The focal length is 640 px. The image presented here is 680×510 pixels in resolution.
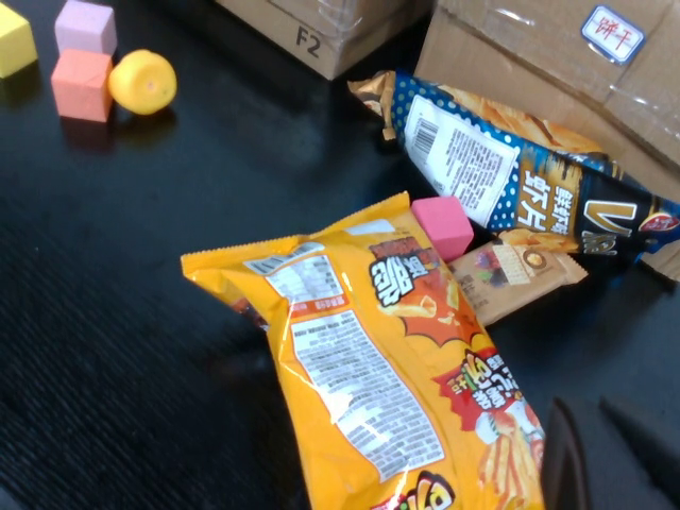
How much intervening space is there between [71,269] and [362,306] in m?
0.194

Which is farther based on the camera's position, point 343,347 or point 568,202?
point 568,202

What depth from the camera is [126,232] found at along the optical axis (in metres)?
0.443

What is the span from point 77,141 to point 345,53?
0.746ft

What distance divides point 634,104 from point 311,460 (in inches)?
12.57

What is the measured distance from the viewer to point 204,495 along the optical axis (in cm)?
36.3

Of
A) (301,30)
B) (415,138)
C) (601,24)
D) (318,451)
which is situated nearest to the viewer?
(318,451)

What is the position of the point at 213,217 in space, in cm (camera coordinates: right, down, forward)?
(-8.9, -3.7, 46.0)

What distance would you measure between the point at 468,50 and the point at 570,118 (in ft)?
0.304

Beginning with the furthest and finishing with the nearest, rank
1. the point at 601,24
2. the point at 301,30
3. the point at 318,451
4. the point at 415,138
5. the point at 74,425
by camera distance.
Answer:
the point at 301,30 → the point at 415,138 → the point at 601,24 → the point at 74,425 → the point at 318,451

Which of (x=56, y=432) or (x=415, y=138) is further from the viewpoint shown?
(x=415, y=138)

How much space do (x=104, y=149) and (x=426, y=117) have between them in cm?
23.5

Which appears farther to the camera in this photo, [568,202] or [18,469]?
[568,202]

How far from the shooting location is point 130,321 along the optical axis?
41.1cm

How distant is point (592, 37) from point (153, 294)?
0.338 meters

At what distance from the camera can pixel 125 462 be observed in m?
0.364

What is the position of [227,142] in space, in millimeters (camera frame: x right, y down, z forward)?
(-85, -97, 497)

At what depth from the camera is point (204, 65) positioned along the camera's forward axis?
1.757ft

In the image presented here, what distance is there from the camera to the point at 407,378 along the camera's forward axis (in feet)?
1.134

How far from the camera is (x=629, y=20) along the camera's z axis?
41.3cm

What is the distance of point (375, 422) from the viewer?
0.326m

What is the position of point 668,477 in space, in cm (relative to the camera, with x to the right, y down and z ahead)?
(4.7, 3.0, 9.3)

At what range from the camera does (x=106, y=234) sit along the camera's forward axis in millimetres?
439
